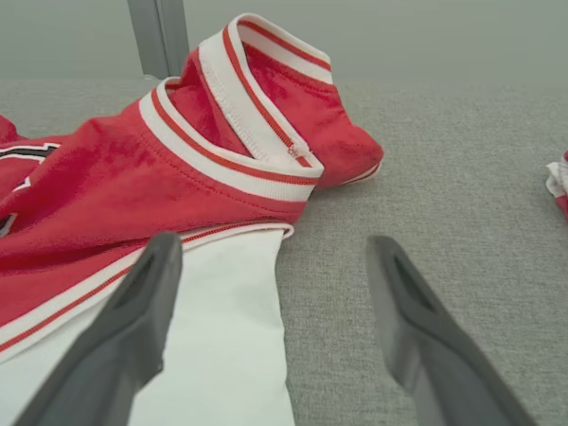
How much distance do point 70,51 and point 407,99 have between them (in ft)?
1.733

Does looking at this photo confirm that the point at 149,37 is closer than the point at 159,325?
No

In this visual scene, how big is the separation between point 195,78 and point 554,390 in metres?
0.202

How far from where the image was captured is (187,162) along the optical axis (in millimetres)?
204

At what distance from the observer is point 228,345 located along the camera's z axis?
180 mm

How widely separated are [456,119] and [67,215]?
254mm

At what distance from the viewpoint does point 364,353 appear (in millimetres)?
181

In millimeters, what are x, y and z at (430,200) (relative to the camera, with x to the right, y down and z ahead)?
(77, -6, 249)

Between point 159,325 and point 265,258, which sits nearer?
point 159,325

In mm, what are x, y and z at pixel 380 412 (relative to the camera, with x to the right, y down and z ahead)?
(34, 70, 165)

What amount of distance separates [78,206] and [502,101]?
0.304 meters

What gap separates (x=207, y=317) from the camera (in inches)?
7.38

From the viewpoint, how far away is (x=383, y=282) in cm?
9.4

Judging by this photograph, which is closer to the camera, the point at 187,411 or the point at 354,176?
the point at 187,411

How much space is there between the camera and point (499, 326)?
0.627 ft

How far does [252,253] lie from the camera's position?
0.199m

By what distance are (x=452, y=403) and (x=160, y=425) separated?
11.9cm

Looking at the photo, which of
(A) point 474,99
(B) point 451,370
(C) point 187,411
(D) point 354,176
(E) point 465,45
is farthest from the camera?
(E) point 465,45

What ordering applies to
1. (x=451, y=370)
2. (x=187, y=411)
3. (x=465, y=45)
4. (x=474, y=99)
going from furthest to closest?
(x=465, y=45)
(x=474, y=99)
(x=187, y=411)
(x=451, y=370)

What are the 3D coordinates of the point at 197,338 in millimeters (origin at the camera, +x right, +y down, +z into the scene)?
(-33, 49, 181)

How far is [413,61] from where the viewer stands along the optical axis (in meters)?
0.656

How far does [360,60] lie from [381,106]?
347 mm

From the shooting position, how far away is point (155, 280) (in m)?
0.091
